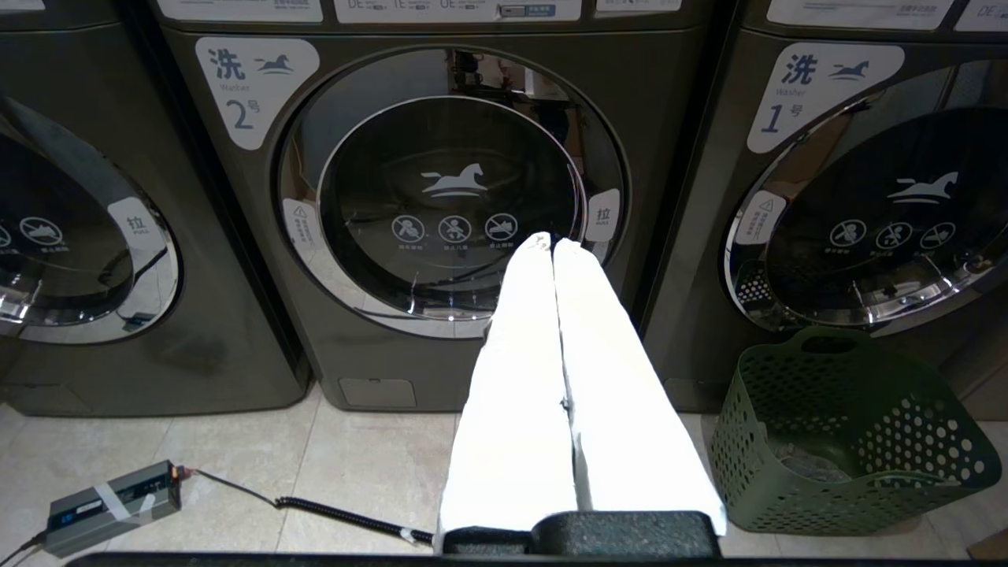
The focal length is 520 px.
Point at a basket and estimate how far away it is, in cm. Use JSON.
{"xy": [850, 441], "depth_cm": 111.9}
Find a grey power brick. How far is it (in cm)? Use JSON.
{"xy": [110, 509], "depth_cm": 100.6}
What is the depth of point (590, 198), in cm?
79.3
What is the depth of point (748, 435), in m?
0.890
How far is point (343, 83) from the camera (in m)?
0.642
